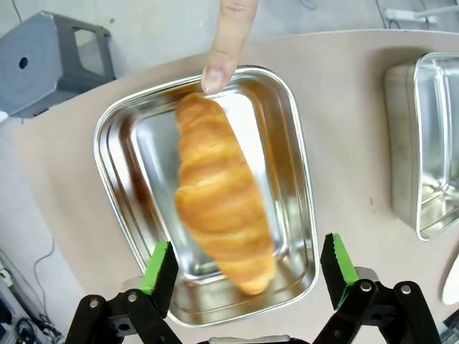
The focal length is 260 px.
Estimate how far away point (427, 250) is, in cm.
29.1
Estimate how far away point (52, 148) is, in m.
0.190
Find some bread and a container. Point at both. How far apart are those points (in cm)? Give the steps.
Bread: at (219, 201), depth ≈ 15.0 cm
Container: at (412, 89), depth ≈ 16.6 cm
Difference across the image ≈ 17.5 cm
Depth difference = 16.6 - 15.0 = 1.6 cm
Straight-line distance = √(difference across the image² + depth difference²) = √(17.5² + 1.6²) = 17.6 cm
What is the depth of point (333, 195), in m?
0.237
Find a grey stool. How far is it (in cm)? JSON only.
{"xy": [44, 73], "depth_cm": 53.5}
